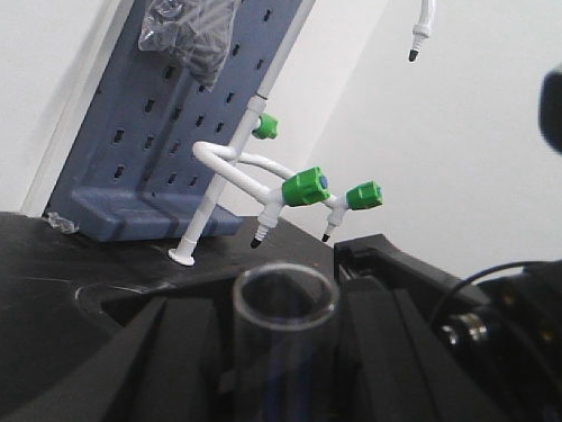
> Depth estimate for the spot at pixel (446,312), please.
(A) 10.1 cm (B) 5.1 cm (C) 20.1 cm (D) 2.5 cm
C
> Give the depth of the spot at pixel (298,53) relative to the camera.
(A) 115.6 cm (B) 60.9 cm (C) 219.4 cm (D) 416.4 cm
A
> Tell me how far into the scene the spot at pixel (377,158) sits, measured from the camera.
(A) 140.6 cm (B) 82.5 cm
A
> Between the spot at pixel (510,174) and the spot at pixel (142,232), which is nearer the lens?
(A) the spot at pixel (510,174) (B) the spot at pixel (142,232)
B
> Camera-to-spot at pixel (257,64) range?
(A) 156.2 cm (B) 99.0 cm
B
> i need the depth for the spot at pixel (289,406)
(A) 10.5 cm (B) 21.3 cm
A
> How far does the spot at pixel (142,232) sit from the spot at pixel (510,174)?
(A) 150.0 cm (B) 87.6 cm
B
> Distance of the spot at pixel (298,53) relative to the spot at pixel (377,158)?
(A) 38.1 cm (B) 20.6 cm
A
